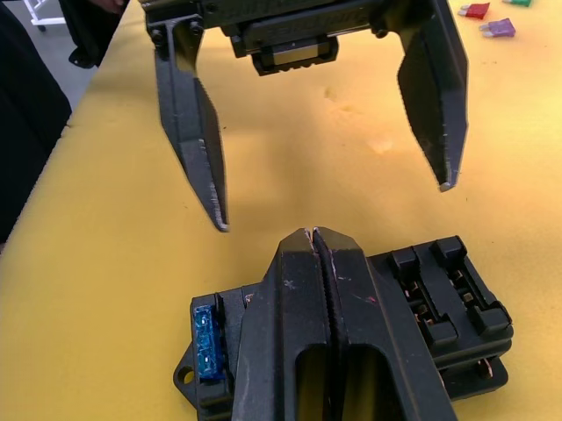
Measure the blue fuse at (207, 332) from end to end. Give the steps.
True size: about 2.1 cm
Edge pixels: (206, 305), (211, 378)
Apparent size = sqrt((211 - 206)^2 + (378 - 305)^2) = 73 px
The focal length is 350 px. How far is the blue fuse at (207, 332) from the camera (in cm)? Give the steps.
Distance from the camera = focal length * true size / apparent size = 350 * 2.1 / 73 = 10.1 cm
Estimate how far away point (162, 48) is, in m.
0.116
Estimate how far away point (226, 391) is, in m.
0.094
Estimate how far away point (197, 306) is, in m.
0.110
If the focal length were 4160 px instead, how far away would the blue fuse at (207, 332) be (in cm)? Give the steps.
Distance from the camera = focal length * true size / apparent size = 4160 * 2.1 / 73 = 119.7 cm
